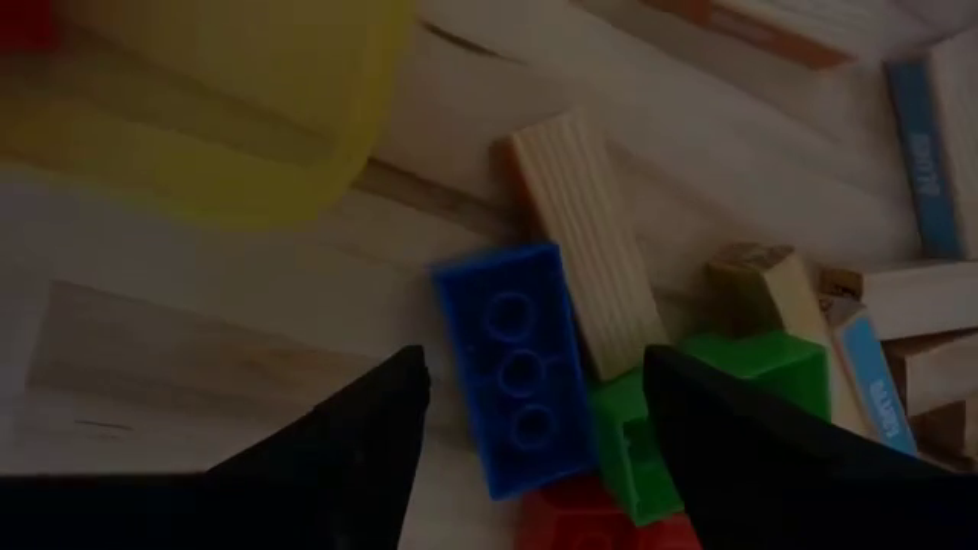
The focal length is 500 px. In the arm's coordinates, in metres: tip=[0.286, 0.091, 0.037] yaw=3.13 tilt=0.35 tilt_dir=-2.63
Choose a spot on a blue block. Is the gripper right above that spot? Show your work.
Blue block: pixel (500, 289)
Where the gripper would land: (504, 336)
Error right in the image ≈ 0.000 m
Error up in the image ≈ 0.012 m
Image right, in the arm's axes = (cos(yaw), sin(yaw)) = (cos(3.13), sin(3.13)) = (-1.000, 0.012)
Image up, in the arm's axes = (-sin(yaw), cos(yaw)) = (-0.012, -1.000)
Move = error right × image right + error up × image up = 0.000 × (-1.000, 0.012) + 0.012 × (-0.012, -1.000) = (0.000, -0.012) m
Target = tip + move = (0.286, 0.091) + (0.000, -0.012) = (0.286, 0.079) m
Distance to move = √(0.000² + (-0.012)²) = 0.012 m
Lined up (within 0.02 m)? 0.012 < 0.02, so yes
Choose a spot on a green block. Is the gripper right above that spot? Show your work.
Green block: pixel (772, 359)
Where the gripper would land: (504, 336)
Error right in the image ≈ 0.073 m
Error up in the image ≈ -0.008 m
Image right, in the arm's axes = (cos(yaw), sin(yaw)) = (cos(3.13), sin(3.13)) = (-1.000, 0.012)
Image up, in the arm's axes = (-sin(yaw), cos(yaw)) = (-0.012, -1.000)
Move = error right × image right + error up × image up = 0.073 × (-1.000, 0.012) + (-0.008) × (-0.012, -1.000) = (-0.073, 0.009) m
Target = tip + move = (0.286, 0.091) + (-0.073, 0.009) = (0.213, 0.100) m
Distance to move = √((-0.073)² + 0.009²) = 0.074 m
Lined up (within 0.02 m)? 0.074 ≥ 0.02, so no
